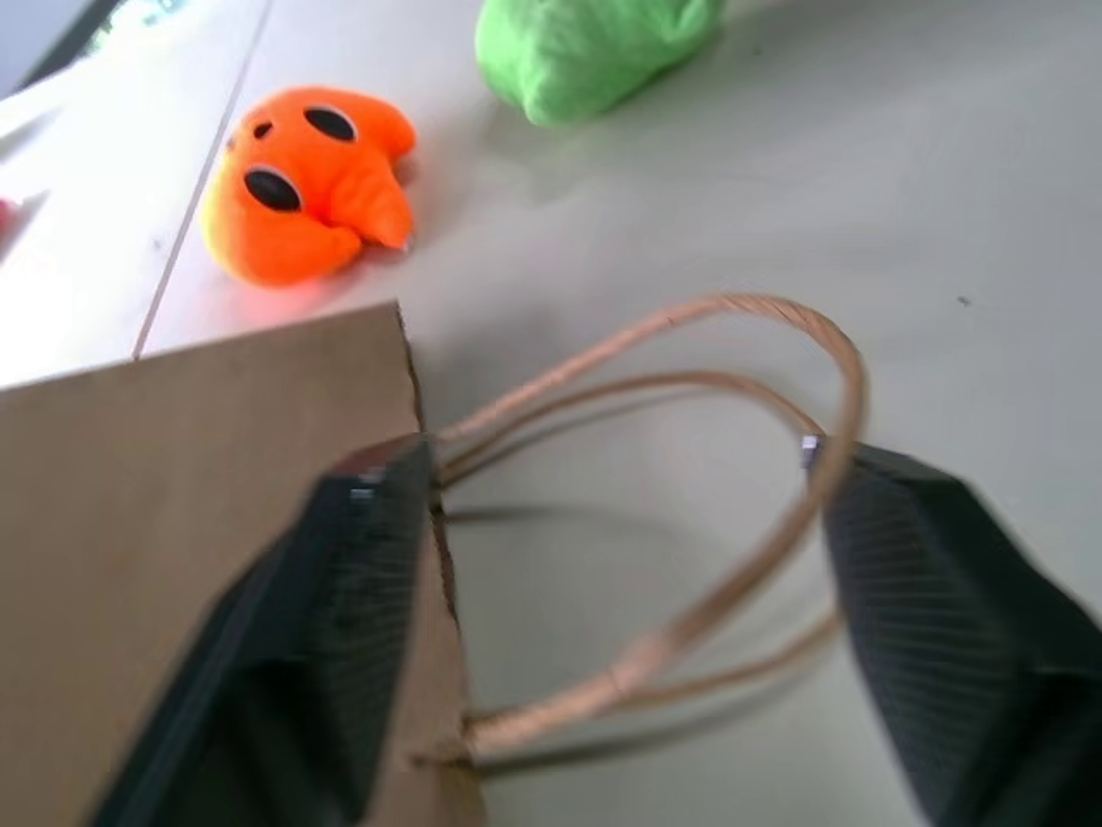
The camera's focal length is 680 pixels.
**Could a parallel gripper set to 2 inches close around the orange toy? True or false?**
false

